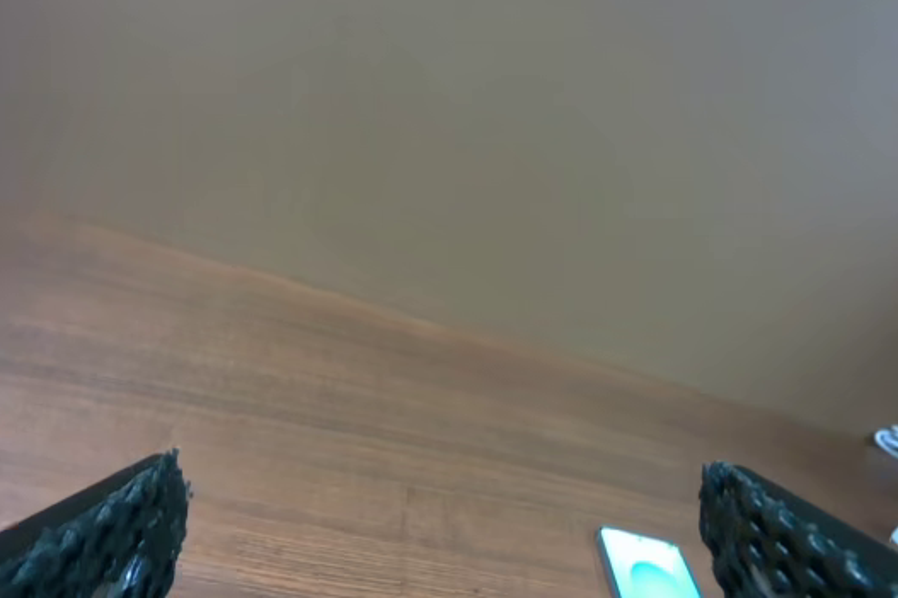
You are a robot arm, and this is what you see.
vertical error from the gripper's centerline to the phone, wrist view (centimetres; positive means up) = -28.4
the phone camera depth (centimetres) = 40.4
